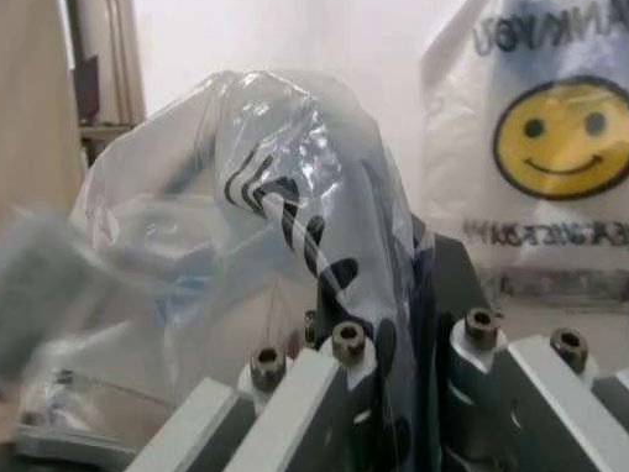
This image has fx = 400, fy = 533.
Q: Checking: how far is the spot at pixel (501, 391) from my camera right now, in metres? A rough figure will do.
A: Approx. 0.08 m
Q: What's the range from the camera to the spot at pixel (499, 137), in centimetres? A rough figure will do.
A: Approx. 39 cm
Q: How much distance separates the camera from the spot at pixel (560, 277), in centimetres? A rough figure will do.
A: Approx. 37 cm
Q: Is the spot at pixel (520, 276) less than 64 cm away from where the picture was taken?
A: Yes
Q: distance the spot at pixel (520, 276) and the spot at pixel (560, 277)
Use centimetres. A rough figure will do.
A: Approx. 4 cm
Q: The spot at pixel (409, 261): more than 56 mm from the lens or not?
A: Yes
